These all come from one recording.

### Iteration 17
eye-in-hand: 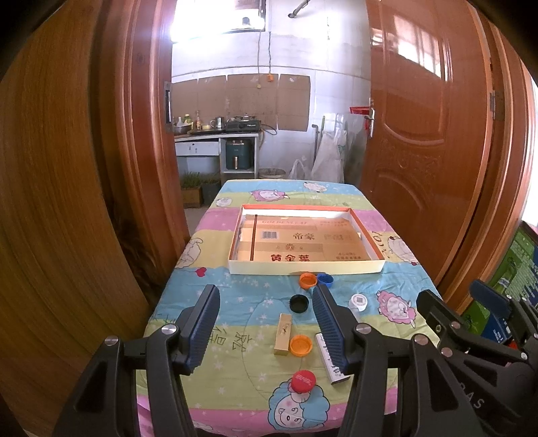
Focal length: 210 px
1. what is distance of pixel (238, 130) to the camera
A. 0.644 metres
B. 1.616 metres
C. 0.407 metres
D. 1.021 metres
B
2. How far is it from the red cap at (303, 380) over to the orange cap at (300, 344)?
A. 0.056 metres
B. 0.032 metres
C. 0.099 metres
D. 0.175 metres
A
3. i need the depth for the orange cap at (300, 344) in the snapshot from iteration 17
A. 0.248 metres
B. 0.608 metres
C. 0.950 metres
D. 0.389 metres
A
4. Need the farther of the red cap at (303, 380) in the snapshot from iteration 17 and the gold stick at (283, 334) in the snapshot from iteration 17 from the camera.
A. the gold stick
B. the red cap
A

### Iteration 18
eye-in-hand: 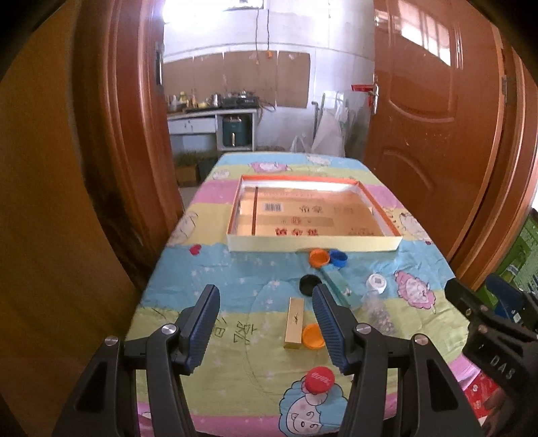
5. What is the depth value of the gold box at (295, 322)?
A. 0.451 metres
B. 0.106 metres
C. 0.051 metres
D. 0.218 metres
D
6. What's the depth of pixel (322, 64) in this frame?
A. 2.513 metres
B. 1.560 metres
B
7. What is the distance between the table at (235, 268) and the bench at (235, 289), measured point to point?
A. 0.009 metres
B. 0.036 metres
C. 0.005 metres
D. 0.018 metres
B
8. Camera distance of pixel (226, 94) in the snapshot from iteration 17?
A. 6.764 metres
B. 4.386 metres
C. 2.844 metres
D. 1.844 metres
D
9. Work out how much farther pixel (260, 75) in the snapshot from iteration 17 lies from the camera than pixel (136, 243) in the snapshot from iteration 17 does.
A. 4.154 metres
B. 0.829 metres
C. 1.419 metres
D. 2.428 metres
C
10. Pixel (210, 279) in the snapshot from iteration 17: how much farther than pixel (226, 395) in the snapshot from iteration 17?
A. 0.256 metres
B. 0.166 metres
B
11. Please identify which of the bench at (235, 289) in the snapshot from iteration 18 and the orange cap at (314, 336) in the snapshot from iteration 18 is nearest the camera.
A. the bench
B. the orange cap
B
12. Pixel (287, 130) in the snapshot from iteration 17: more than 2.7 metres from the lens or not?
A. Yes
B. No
B
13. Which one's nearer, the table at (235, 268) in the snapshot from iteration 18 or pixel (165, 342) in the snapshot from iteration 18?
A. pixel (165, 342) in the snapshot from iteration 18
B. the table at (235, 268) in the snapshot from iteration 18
A
